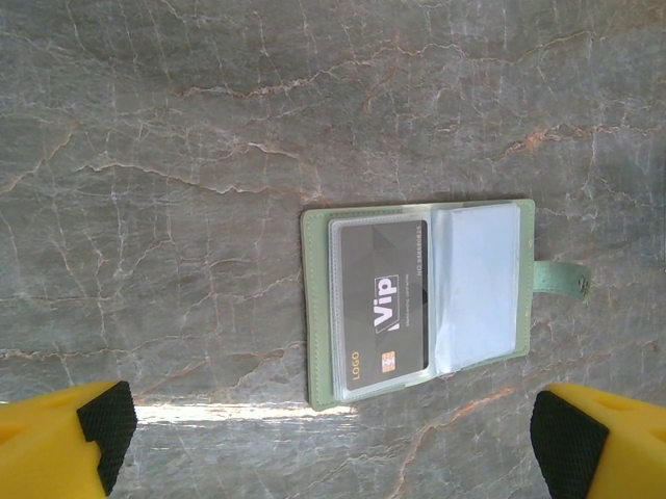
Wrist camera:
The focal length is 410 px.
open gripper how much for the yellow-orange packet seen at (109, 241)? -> I don't see any yellow-orange packet in this image.
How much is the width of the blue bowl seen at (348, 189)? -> I don't see any blue bowl in this image.
